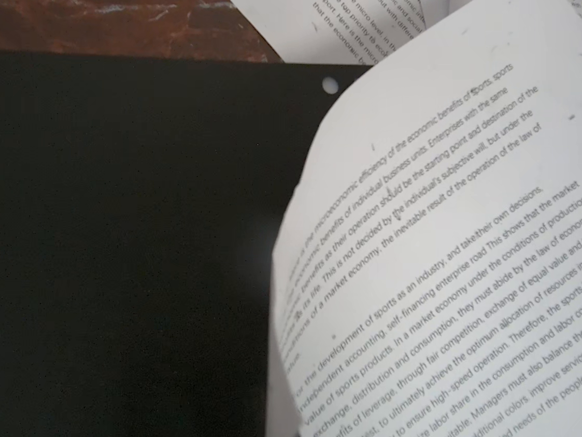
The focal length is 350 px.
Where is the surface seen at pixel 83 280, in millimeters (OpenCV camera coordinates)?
(-71, 20, 115)

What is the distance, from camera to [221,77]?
0.140m

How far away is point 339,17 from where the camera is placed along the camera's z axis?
0.162 metres

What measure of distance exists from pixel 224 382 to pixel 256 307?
27 mm

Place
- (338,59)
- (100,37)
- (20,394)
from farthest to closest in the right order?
(338,59), (100,37), (20,394)

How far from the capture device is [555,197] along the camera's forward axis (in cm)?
10.9

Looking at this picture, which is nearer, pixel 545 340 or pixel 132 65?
pixel 545 340

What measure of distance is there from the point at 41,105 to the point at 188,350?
3.83 inches

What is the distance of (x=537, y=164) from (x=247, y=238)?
97mm

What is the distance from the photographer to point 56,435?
10.6cm

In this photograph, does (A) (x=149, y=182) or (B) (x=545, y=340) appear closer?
(B) (x=545, y=340)

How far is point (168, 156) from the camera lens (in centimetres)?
12.9

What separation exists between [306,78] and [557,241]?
0.105 meters

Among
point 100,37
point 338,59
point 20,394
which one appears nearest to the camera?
point 20,394

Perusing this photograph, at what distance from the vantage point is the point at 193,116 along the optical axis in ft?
0.440

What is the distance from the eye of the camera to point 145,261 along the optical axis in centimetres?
12.1

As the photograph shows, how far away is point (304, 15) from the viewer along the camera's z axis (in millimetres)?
157

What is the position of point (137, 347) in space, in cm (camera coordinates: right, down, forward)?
(-5.3, 4.1, 11.7)

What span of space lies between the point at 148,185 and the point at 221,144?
0.103 feet

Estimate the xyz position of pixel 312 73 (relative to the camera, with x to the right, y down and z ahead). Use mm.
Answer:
(9, -60, 152)

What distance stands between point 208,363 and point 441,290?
0.264 feet

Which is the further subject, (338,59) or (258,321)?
(338,59)

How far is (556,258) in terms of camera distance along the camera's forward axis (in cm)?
10.8
